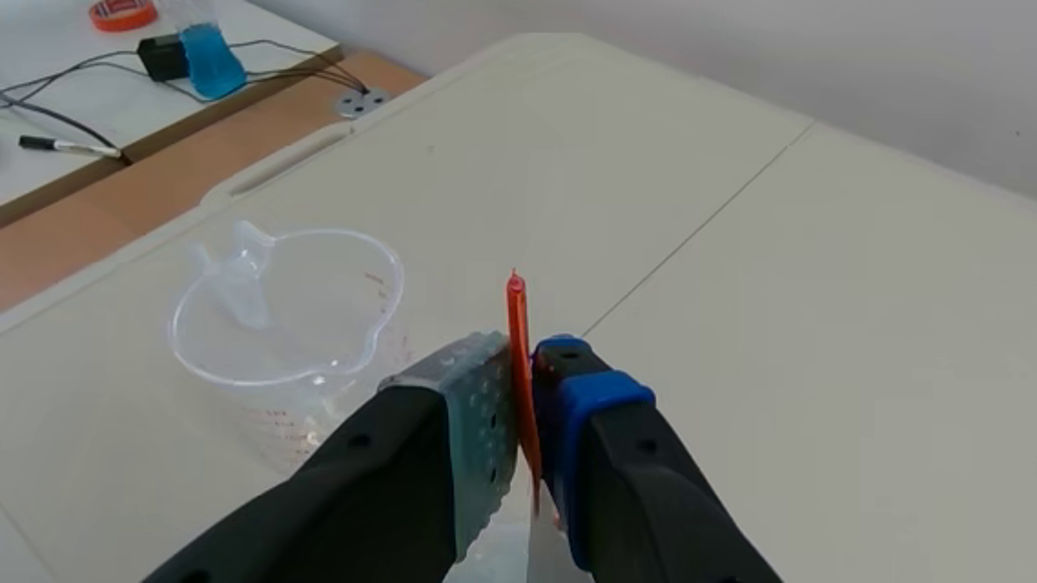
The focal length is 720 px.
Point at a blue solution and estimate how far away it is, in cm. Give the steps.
Position in the image: (215, 71)
Opposite edges: (189, 69), (230, 49)
Size in pixels = √((230 − 189)² + (69 − 49)²) = 46 px
Physical size ≈ 5.9 cm
Distance from the camera = focal length × physical size / size in pixels = 720 × 5.9 / 46 = 92.3 cm
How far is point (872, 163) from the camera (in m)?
0.499
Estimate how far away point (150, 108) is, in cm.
93.1
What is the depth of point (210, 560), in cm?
6.6
